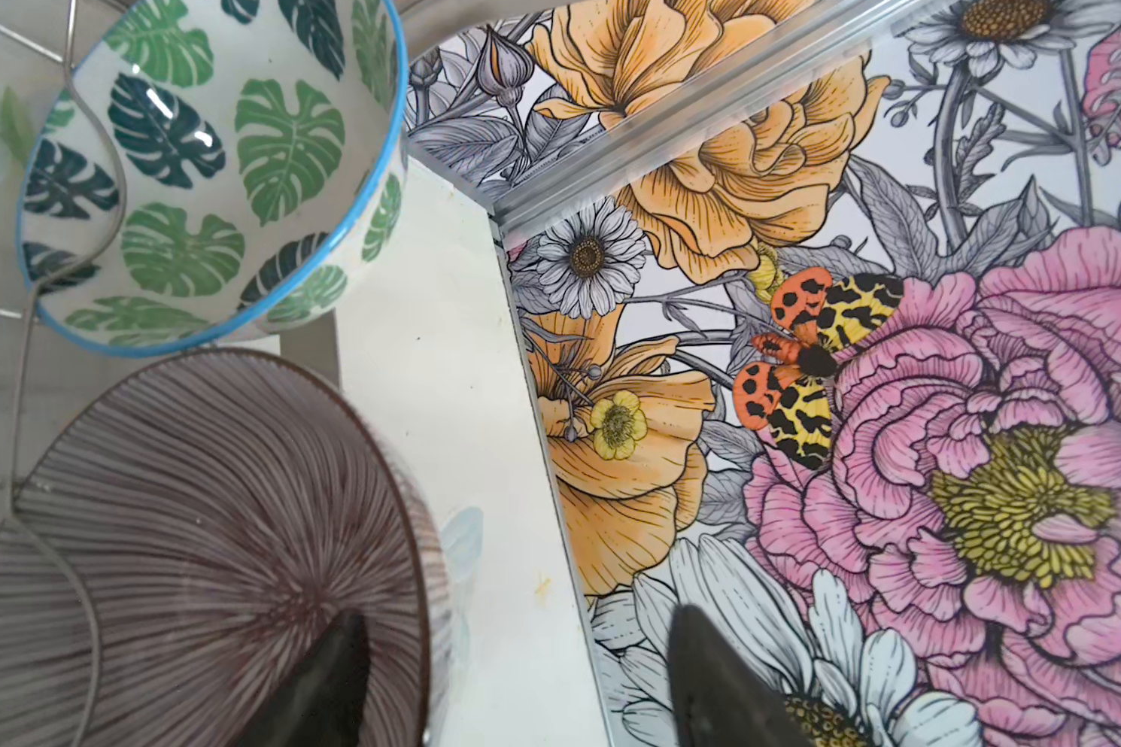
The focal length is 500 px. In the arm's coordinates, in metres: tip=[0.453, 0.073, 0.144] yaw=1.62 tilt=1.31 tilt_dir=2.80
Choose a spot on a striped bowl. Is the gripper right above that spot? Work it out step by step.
Striped bowl: at (185, 532)
Going straight down, the gripper lands at: (263, 668)
Gap right in the image ≈ -0.029 m
Gap up in the image ≈ 0.026 m
Image right, in the arm's axes = (cos(yaw), sin(yaw)) = (cos(1.62), sin(1.62)) = (-0.049, 0.999)
Image up, in the arm's axes = (-sin(yaw), cos(yaw)) = (-0.999, -0.049)
Move = gap right · image right + gap up · image up = -0.029 · (-0.049, 0.999) + 0.026 · (-0.999, -0.049) = (-0.025, -0.030) m
Target = tip + move = (0.453, 0.073) + (-0.025, -0.030) = (0.428, 0.043) m
Length of the move = √((-0.025)² + (-0.030)²) = 0.039 m
Lined up (within 0.02 m)? 0.039 ≥ 0.02, so no
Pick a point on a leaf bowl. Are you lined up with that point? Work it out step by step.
Leaf bowl: at (247, 134)
Going straight down, the gripper lands at: (263, 668)
Gap right in the image ≈ -0.055 m
Gap up in the image ≈ 0.155 m
Image right, in the arm's axes = (cos(yaw), sin(yaw)) = (cos(1.62), sin(1.62)) = (-0.049, 0.999)
Image up, in the arm's axes = (-sin(yaw), cos(yaw)) = (-0.999, -0.049)
Move = gap right · image right + gap up · image up = -0.055 · (-0.049, 0.999) + 0.155 · (-0.999, -0.049) = (-0.152, -0.063) m
Target = tip + move = (0.453, 0.073) + (-0.152, -0.063) = (0.301, 0.010) m
Length of the move = √((-0.152)² + (-0.063)²) = 0.165 m
Lined up (within 0.02 m)? 0.165 ≥ 0.02, so no
